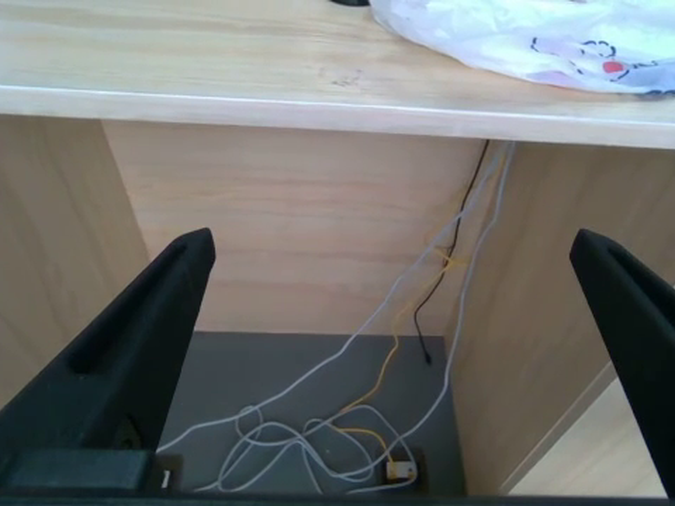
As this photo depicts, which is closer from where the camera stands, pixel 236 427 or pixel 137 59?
pixel 137 59

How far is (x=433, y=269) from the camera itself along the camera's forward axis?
3.431 feet

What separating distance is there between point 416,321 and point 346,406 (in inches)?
10.93

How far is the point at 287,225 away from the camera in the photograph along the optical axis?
983 millimetres

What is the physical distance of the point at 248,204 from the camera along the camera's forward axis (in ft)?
3.103

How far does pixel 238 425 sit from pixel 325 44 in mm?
950

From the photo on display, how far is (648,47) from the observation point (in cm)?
29.9

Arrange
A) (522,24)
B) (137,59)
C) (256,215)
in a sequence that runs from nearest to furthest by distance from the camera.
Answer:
(522,24) < (137,59) < (256,215)

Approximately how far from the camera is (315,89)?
0.306 metres

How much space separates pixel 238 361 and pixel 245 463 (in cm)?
24.7

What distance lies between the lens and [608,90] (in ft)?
1.018

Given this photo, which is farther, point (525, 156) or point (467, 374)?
point (467, 374)

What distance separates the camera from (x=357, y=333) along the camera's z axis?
122.9 cm

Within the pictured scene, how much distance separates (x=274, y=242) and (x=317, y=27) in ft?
2.216

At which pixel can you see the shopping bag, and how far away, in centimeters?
(588,34), 28.9 centimeters

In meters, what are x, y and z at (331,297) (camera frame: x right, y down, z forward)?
(-0.016, 0.112, 1.146)

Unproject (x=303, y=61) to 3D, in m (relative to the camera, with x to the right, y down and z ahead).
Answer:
(-0.024, -0.136, 0.332)

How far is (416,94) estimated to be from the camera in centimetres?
30.5
